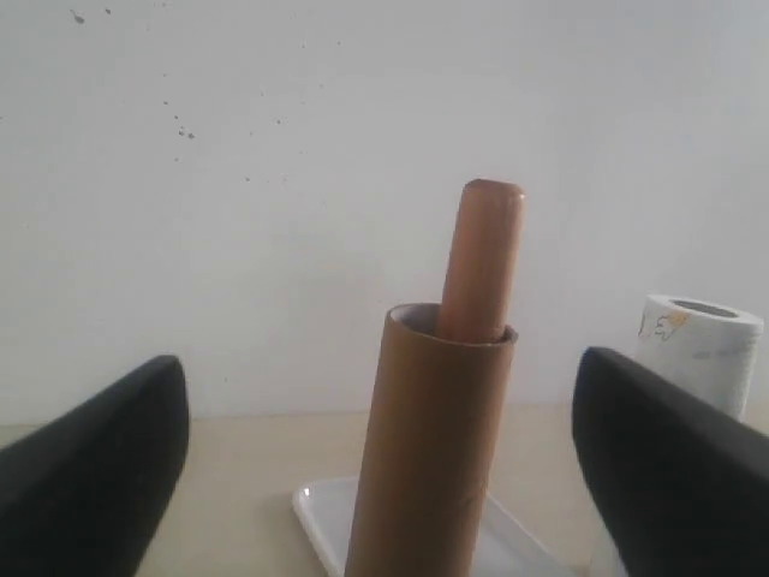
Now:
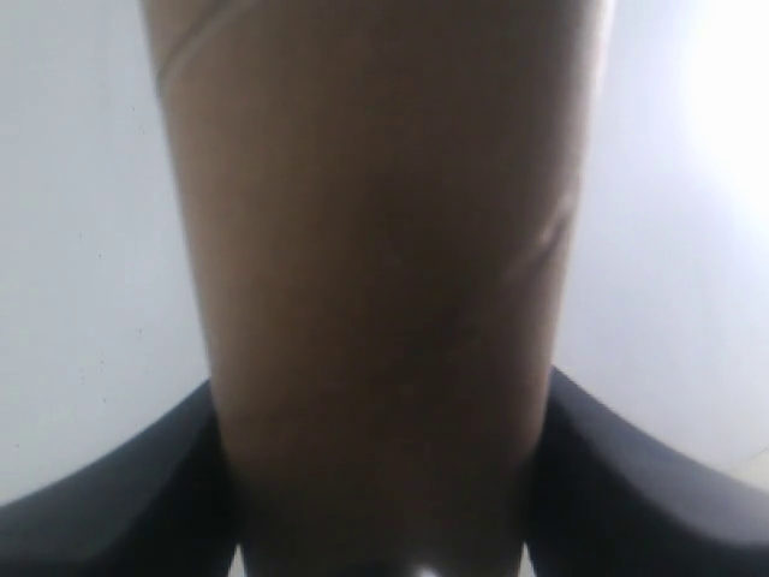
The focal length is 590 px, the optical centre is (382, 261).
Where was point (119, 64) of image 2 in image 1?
out of view
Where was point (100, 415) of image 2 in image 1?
[297, 60]
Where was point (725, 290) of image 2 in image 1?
out of view
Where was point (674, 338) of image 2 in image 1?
out of view
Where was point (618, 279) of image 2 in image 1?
out of view
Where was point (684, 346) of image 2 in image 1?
out of view
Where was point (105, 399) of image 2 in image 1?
[303, 48]
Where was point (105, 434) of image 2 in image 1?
[297, 78]
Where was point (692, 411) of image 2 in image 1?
out of view
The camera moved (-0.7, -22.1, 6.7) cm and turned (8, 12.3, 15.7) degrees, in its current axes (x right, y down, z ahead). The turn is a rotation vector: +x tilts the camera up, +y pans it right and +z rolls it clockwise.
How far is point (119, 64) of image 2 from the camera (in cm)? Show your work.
In image 1: out of view, so can't triangulate
Depth ≈ 57.3 cm
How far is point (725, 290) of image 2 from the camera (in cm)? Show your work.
In image 1: out of view, so can't triangulate
Depth ≈ 122.6 cm
